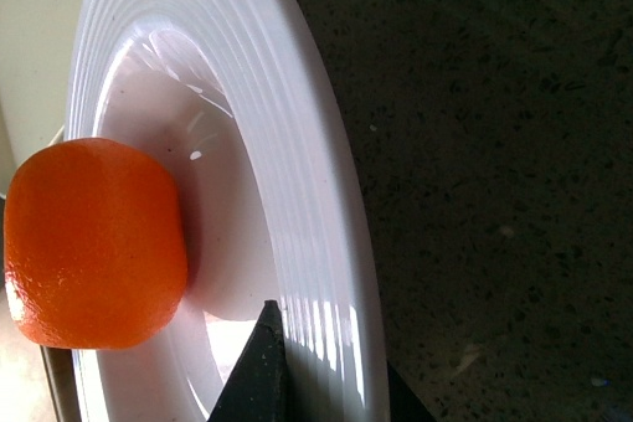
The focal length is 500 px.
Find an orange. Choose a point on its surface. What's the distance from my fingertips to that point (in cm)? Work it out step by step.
Where the fingertips would meet: at (306, 315), depth: about 10.0 cm
Orange: at (94, 243), depth: about 14.1 cm
Forward = object depth - fingertip depth = 14.1 - 10.0 = 4.1 cm
Right of the fingertips: about -5.7 cm
Down from the fingertips: about -1.1 cm
Total distance = sqrt(forward^2 + right^2 + down^2) = sqrt(4.1^2 + (-5.7)^2 + (-1.1)^2) = 7.1 cm
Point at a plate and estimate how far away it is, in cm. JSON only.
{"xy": [279, 174], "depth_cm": 7.6}
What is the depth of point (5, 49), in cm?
33.0
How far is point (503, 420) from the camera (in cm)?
12.3
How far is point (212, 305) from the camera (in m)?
0.165
